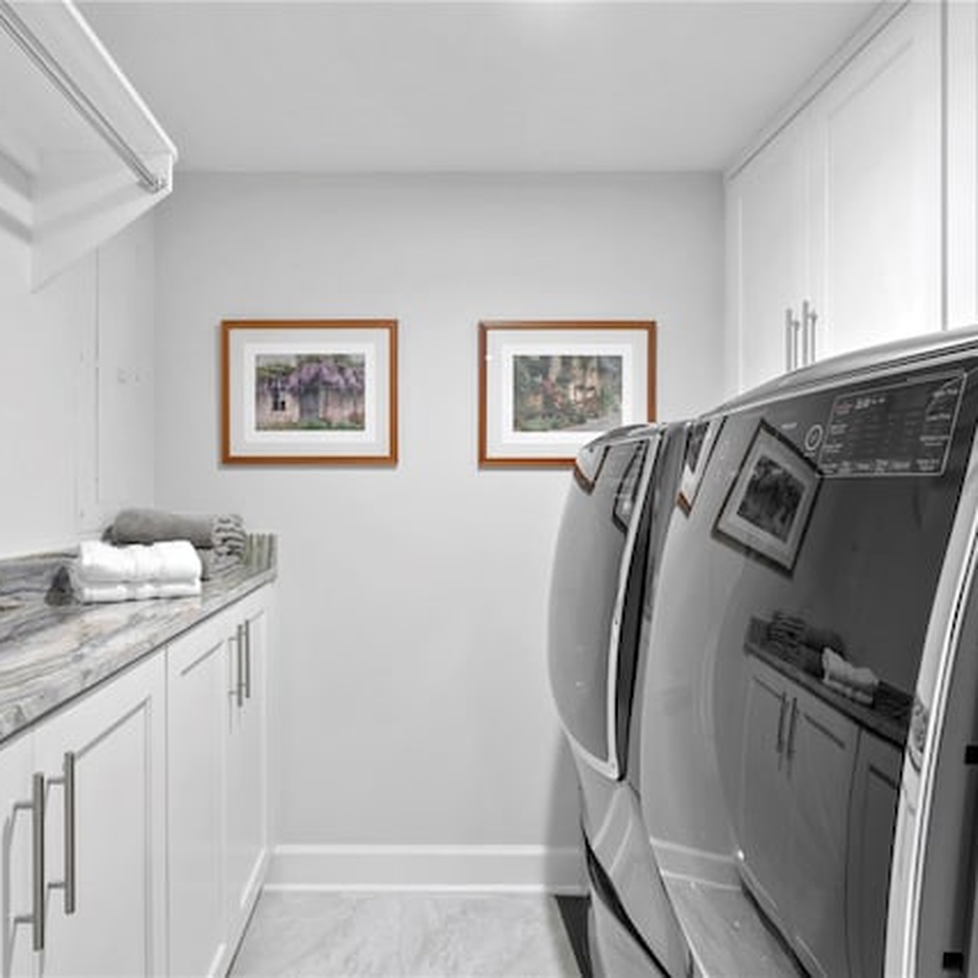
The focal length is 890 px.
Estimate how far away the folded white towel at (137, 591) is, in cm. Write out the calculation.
Opposite edges: (73, 595), (202, 588)
Real size ~ 27.9 cm
Apparent size = sqrt((202 - 73)**2 + (595 - 588)**2) = 129 px
Depth = focal length * real size / apparent size = 890 * 27.9 / 129 = 192.5 cm
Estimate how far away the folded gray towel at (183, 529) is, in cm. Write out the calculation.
Opposite edges: (107, 525), (246, 535)
Real size ~ 39.0 cm
Apparent size = sqrt((246 - 107)**2 + (535 - 525)**2) = 139 px
Depth = focal length * real size / apparent size = 890 * 39.0 / 139 = 249.7 cm
